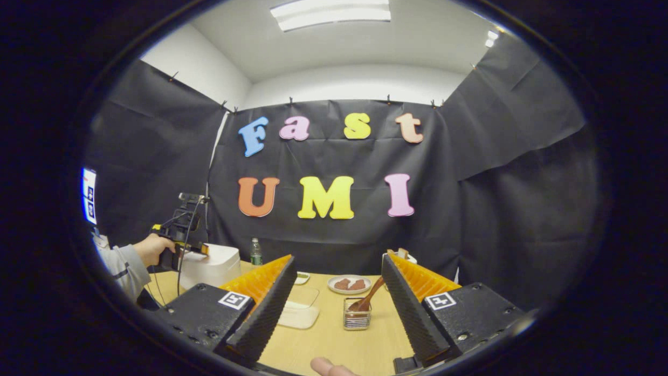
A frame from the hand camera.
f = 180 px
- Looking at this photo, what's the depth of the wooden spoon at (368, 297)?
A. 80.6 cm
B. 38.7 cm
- B
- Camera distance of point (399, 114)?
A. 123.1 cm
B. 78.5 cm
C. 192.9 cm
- A
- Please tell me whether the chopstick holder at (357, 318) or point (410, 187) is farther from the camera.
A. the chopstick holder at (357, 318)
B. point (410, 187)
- B
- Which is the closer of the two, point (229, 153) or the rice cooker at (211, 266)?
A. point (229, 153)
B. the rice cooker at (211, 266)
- B
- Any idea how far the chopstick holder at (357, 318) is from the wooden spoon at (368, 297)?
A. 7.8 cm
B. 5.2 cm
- A
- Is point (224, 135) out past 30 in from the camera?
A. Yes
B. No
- A
